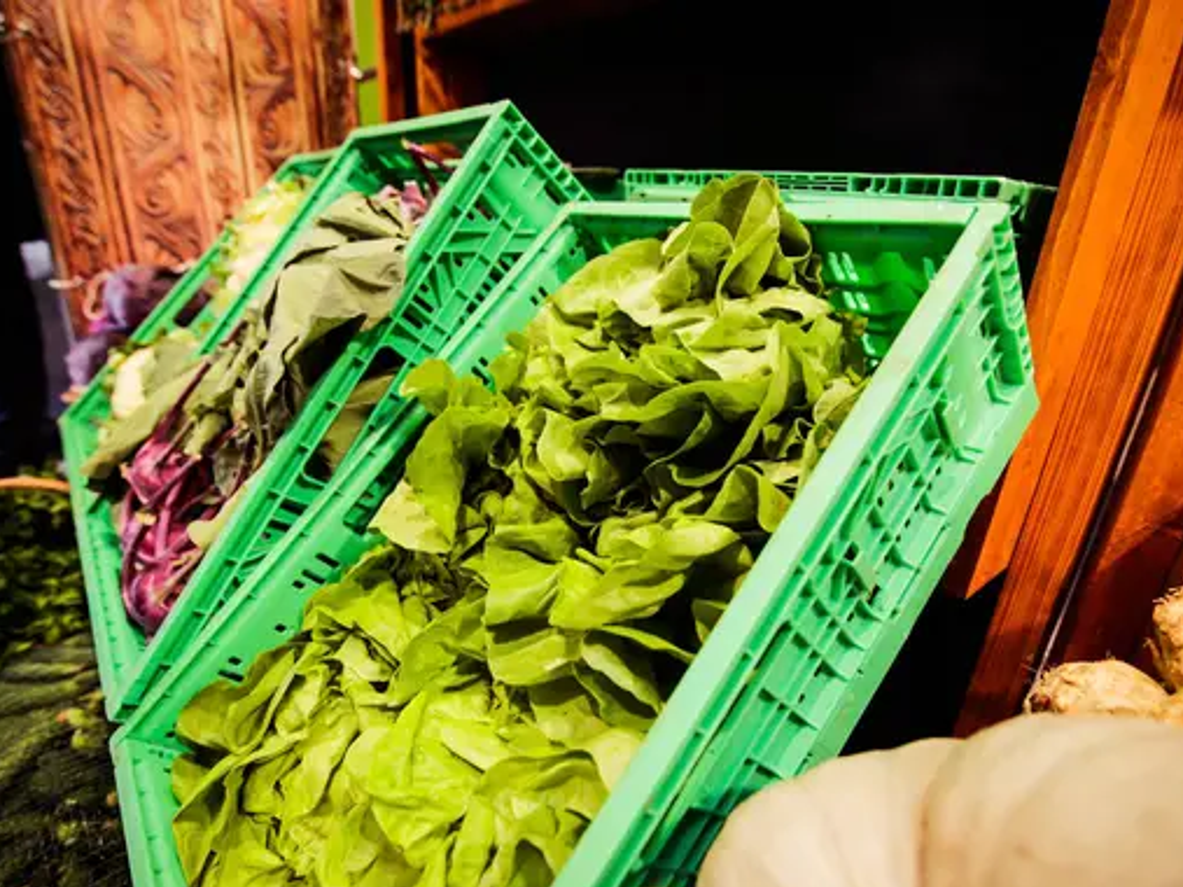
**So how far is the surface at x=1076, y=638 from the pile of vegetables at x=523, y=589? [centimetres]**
35

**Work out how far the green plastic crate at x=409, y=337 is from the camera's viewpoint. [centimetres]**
61

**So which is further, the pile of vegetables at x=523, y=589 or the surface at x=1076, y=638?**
surface at x=1076, y=638

